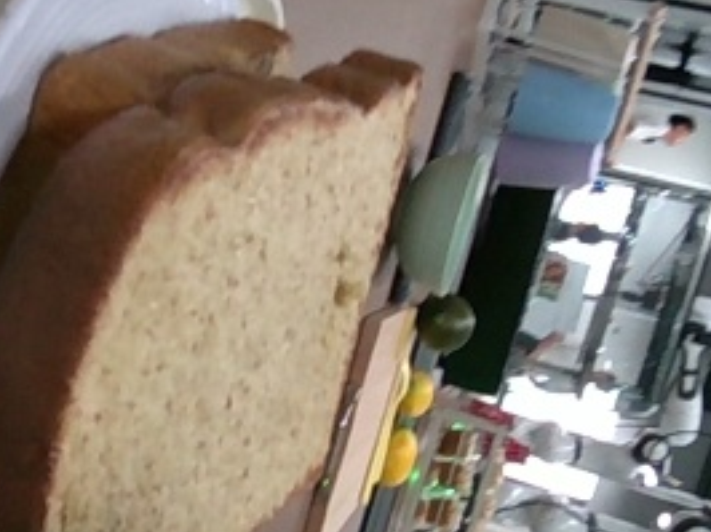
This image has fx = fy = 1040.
Prompt: how far is the surface at [244, 223] from the surface at [573, 121] in real life
Answer in cm.
Response: ~104.2cm

Prompt: how far the surface at [121, 429] from the surface at [180, 113]
Answer in cm.
Response: Around 5.6cm.

Prompt: Nearer to camera: the surface at [196, 530], or the surface at [396, 260]?
Response: Should be the surface at [196, 530].

Prompt: how about the surface at [244, 223], is it farther than 10cm from the camera
Return a boolean.
Response: True

Prompt: Identify whichever of the surface at [180, 113] and the surface at [573, 121] lies farther from the camera.
Response: That's the surface at [573, 121].

Prompt: What depth does the camera see the surface at [252, 86] at (cm)?
Response: 19.6cm or so.

Prompt: Give me the range from the camera to the surface at [121, 429]. Answer in cm.
Response: 17.3cm from the camera.

